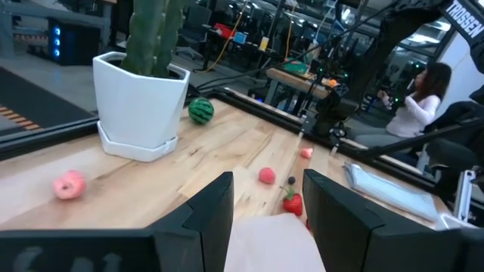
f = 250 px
[request] How far forward, along the gripper's axis, is the white pot at 140,101 from the tips of the jaws?
a: 13.9 centimeters
b: 24.3 centimeters
c: 42.6 centimeters
[reply] b
